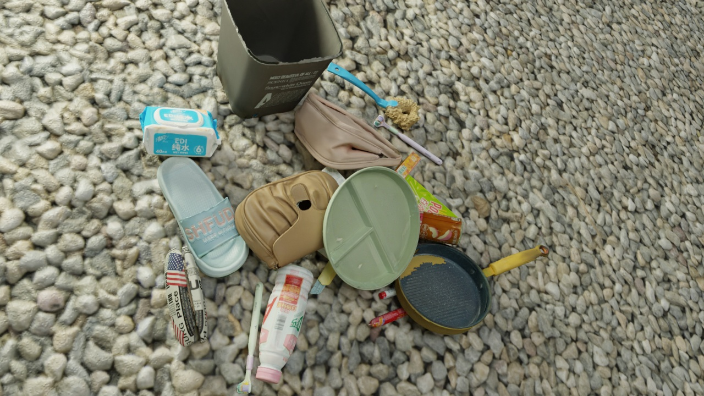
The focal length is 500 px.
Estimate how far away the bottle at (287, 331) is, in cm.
87.6
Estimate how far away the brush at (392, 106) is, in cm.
117.5
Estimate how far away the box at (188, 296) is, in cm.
82.5
